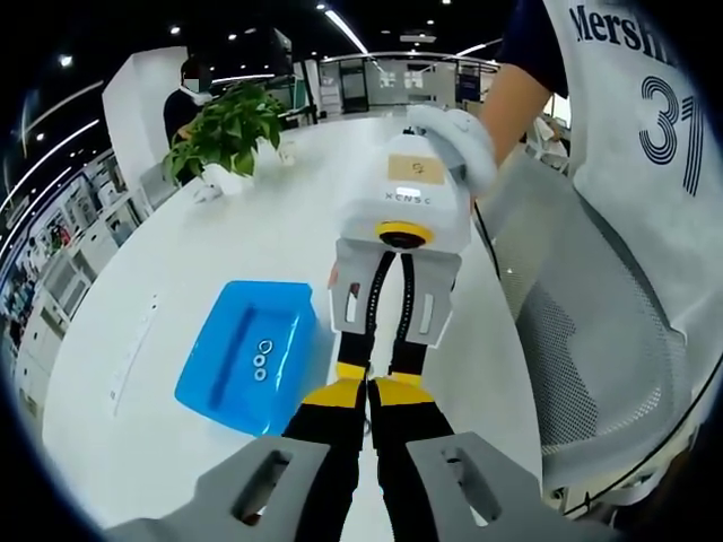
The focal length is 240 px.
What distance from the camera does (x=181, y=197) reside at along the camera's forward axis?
0.76 meters

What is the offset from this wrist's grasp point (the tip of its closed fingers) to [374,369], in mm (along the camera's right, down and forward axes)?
(6, 43, 115)

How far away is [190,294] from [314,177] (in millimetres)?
451

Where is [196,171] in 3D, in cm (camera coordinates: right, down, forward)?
(-48.6, -28.8, 51.1)

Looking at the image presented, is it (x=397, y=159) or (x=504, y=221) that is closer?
(x=397, y=159)

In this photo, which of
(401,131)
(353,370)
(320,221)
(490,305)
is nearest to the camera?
(353,370)

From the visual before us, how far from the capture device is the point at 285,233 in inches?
16.98

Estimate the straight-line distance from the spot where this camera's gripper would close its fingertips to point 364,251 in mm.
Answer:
83

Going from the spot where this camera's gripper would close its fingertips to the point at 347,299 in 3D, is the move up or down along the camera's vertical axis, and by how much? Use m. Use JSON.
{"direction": "up", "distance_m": 0.040}

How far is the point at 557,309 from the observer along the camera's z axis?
0.24 meters

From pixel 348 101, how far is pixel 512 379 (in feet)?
22.30

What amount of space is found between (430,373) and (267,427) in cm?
16.3

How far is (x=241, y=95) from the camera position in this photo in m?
0.47

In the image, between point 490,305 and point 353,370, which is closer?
point 353,370

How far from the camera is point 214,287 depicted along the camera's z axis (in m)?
0.34

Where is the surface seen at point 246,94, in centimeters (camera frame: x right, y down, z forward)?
(-33.6, -50.1, 47.1)

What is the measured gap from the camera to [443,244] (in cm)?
11.4

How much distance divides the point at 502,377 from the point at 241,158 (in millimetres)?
698

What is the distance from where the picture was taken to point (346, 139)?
0.96 m

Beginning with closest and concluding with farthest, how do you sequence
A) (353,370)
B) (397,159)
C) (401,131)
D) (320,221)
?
1. (397,159)
2. (353,370)
3. (320,221)
4. (401,131)

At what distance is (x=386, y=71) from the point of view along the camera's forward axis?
170.63 inches

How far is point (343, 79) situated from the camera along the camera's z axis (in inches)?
184.69

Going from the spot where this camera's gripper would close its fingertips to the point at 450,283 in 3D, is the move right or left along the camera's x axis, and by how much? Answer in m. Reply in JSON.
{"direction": "right", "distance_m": 0.052}

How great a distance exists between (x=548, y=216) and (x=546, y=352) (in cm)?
19.3

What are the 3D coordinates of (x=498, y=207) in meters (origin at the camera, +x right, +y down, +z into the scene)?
(0.234, -0.113, 0.362)

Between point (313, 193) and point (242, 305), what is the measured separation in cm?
35.3
